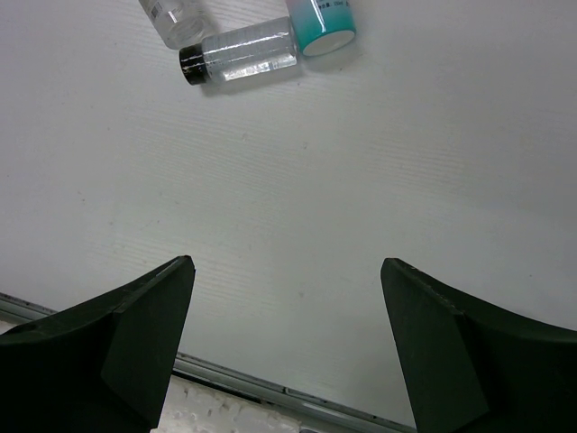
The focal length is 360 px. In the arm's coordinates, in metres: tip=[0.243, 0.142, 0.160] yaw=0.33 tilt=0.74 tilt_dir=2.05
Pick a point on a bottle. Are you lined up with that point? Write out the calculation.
Bottle: pixel (259, 49)
Going straight down, the gripper lands at: (314, 216)
Gap right in the image ≈ -0.038 m
Gap up in the image ≈ 0.128 m
Image right, in the arm's axes = (cos(yaw), sin(yaw)) = (cos(0.33), sin(0.33)) = (0.946, 0.324)
Image up, in the arm's axes = (-sin(yaw), cos(yaw)) = (-0.324, 0.946)
Move = gap right × image right + gap up × image up = -0.038 × (0.946, 0.324) + 0.128 × (-0.324, 0.946) = (-0.077, 0.109) m
Target = tip + move = (0.243, 0.142) + (-0.077, 0.109) = (0.166, 0.251) m
Distance to move = √((-0.077)² + 0.109²) = 0.133 m
Lined up (within 0.02 m)? 0.133 ≥ 0.02, so no
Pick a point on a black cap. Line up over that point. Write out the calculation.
Black cap: pixel (193, 65)
Going straight down, the gripper lands at: (314, 216)
Gap right in the image ≈ -0.091 m
Gap up in the image ≈ 0.120 m
Image right, in the arm's axes = (cos(yaw), sin(yaw)) = (cos(0.33), sin(0.33)) = (0.946, 0.324)
Image up, in the arm's axes = (-sin(yaw), cos(yaw)) = (-0.324, 0.946)
Move = gap right × image right + gap up × image up = -0.091 × (0.946, 0.324) + 0.120 × (-0.324, 0.946) = (-0.125, 0.084) m
Target = tip + move = (0.243, 0.142) + (-0.125, 0.084) = (0.118, 0.226) m
Distance to move = √((-0.125)² + 0.084²) = 0.151 m
Lined up before the move (within 0.02 m)? 0.151 ≥ 0.02, so no
